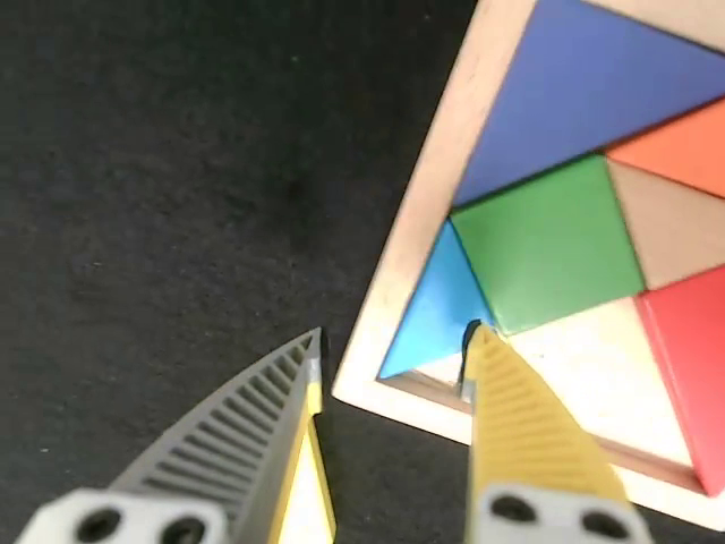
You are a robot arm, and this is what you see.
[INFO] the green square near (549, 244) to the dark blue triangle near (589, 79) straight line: 3.7cm
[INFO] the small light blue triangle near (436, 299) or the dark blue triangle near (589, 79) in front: The dark blue triangle
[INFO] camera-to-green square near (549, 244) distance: 12.3cm
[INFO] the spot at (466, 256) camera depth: 12.7cm
